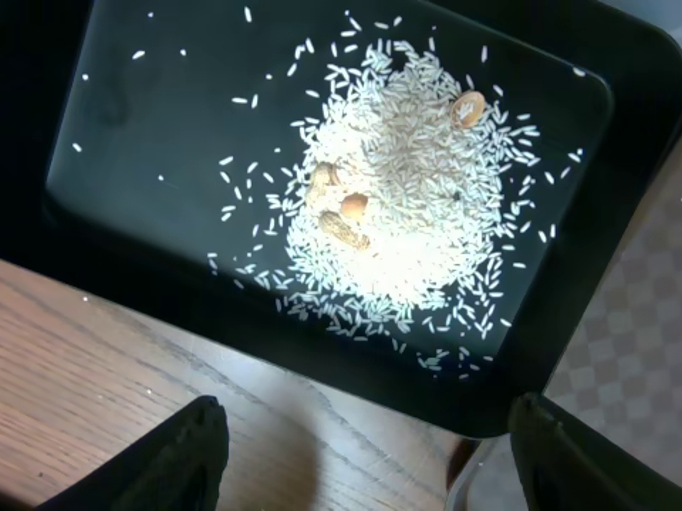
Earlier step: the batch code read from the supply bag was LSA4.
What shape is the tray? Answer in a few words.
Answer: Rectangular with rounded corners
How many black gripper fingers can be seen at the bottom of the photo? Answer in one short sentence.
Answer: There are two black gripper fingers.
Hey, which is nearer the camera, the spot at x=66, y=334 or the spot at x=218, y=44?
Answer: The spot at x=218, y=44.
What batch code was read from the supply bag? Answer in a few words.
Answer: Batch code LSA4
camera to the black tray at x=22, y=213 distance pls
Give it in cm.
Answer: 23.1 centimetres.
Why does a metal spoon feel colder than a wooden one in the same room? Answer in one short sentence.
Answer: Metal conducts heat away from your hand faster than wood does.
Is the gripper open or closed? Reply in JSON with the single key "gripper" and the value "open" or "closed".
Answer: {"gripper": "open"}
